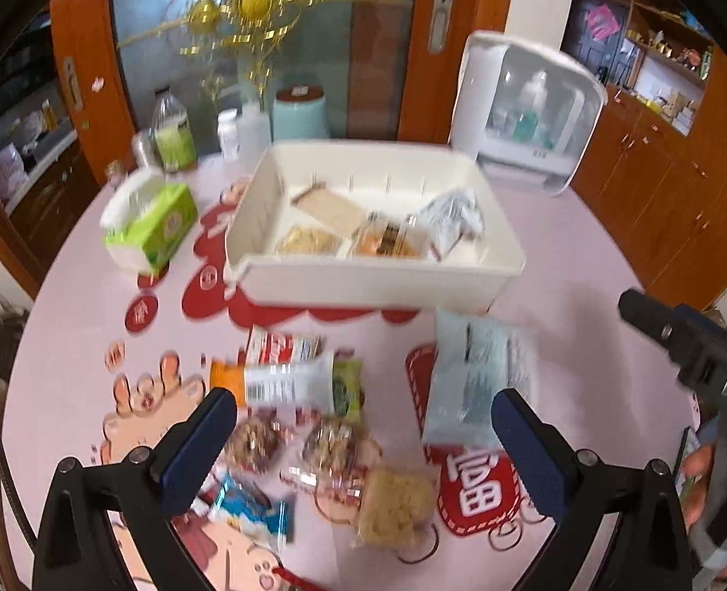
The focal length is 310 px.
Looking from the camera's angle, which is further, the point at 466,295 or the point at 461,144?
the point at 461,144

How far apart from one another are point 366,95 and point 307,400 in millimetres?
608

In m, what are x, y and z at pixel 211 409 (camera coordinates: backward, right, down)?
(-0.086, -0.050, 0.037)

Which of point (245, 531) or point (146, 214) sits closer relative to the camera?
point (245, 531)

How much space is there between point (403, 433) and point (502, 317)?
194mm

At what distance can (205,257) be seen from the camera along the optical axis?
0.382 meters

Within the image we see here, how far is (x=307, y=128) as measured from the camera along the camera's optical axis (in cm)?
47.3

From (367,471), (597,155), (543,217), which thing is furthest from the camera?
(597,155)

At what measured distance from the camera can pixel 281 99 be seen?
17.25 inches

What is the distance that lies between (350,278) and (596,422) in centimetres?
35.0

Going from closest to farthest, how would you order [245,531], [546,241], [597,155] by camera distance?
[245,531] → [546,241] → [597,155]

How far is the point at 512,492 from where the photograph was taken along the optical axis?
231 mm

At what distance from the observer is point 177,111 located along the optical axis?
0.419 meters

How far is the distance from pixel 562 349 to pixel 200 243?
1.718ft

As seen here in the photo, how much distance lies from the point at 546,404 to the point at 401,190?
382mm

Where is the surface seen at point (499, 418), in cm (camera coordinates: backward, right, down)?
(-9.9, 5.1, 4.5)

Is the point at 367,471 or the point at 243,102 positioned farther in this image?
the point at 243,102

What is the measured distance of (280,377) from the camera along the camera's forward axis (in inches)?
10.00

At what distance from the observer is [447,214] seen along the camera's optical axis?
0.384 meters

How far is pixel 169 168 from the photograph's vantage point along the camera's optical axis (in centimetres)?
48.1

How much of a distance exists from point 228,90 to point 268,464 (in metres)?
0.663

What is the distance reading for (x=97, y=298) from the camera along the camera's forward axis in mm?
326

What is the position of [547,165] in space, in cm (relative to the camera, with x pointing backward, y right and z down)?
(-46.2, 34.8, -24.7)
